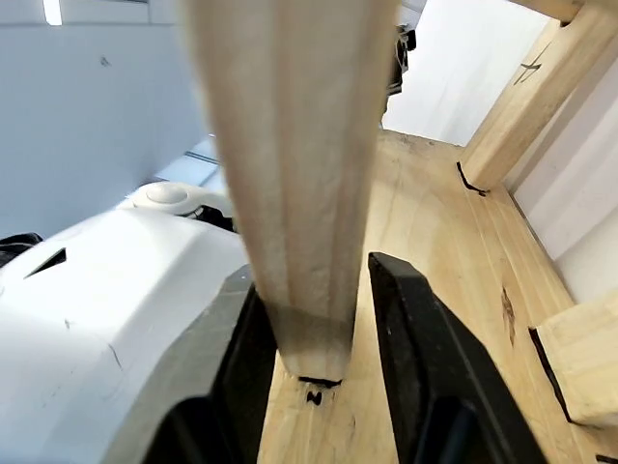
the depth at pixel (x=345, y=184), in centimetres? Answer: Around 5.4 centimetres
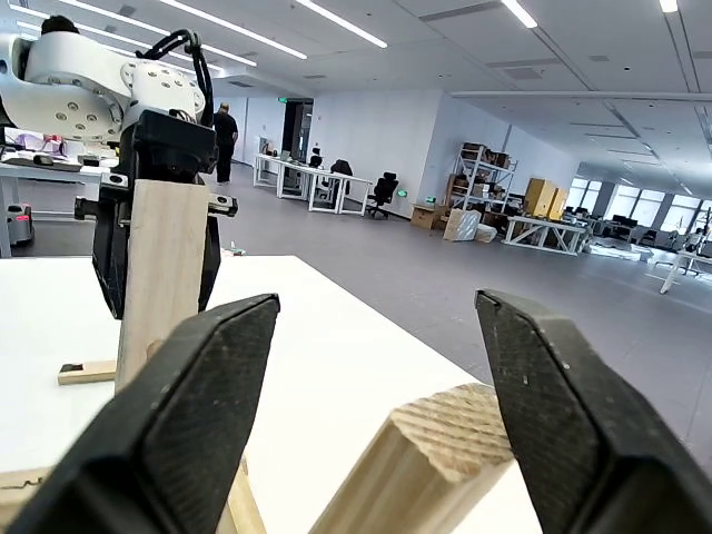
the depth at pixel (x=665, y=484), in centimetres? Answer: Around 4.6 centimetres
